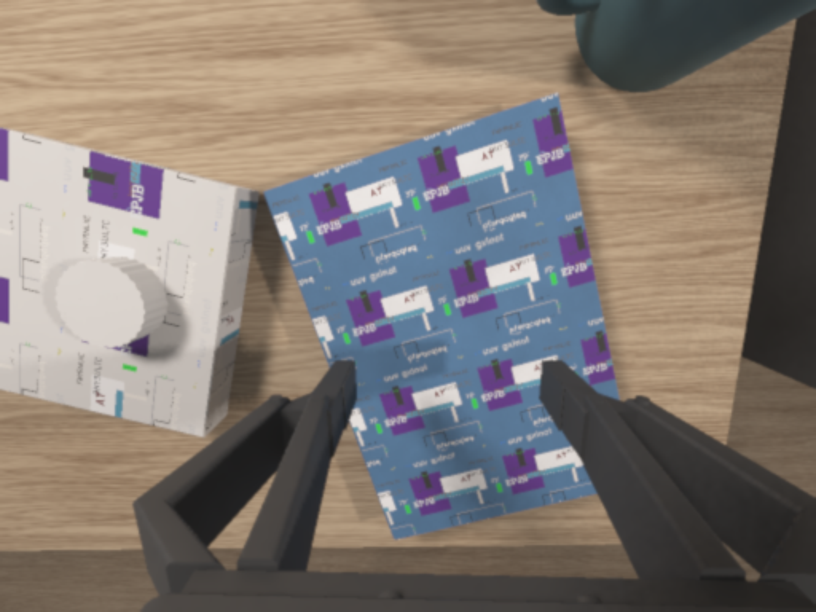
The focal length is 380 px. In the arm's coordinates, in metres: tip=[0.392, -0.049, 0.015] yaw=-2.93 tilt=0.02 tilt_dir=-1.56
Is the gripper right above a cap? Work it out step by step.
Cap: at (110, 300)
Where the gripper would land: (441, 344)
Gap right in the image ≈ -0.176 m
Gap up in the image ≈ 0.032 m
Image right, in the arm's axes = (cos(yaw), sin(yaw)) = (cos(-2.93), sin(-2.93)) = (-0.978, -0.210)
Image up, in the arm's axes = (-sin(yaw), cos(yaw)) = (0.210, -0.978)
Move = gap right · image right + gap up · image up = -0.176 · (-0.978, -0.210) + 0.032 · (0.210, -0.978) = (0.179, 0.006) m
Target = tip + move = (0.392, -0.049) + (0.179, 0.006) = (0.571, -0.043) m
Distance to move = √(0.179² + 0.006²) = 0.179 m
Lined up (within 0.02 m)? 0.179 ≥ 0.02, so no
